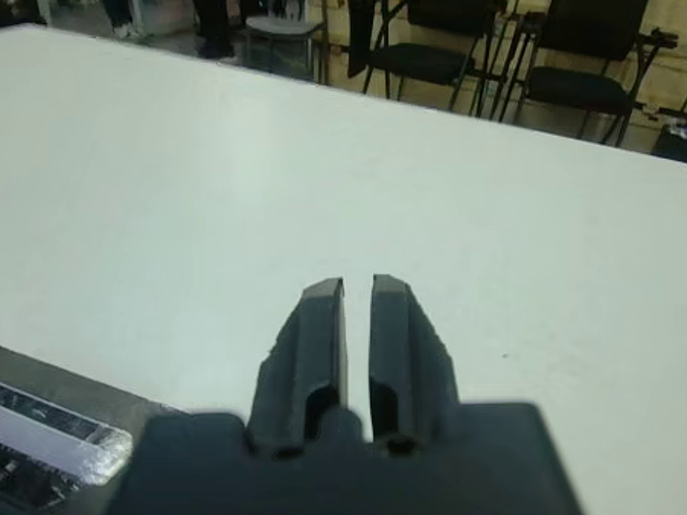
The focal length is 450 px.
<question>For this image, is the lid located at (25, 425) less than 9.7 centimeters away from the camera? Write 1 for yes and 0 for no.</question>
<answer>0</answer>
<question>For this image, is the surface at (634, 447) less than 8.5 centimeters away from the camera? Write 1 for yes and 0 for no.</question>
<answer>0</answer>
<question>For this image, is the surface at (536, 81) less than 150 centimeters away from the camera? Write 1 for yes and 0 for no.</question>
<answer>0</answer>
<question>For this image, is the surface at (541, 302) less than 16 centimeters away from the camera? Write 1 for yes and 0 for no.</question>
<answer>0</answer>
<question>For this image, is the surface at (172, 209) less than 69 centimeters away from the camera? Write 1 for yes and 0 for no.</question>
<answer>1</answer>
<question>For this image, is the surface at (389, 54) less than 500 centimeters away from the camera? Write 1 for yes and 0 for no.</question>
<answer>1</answer>
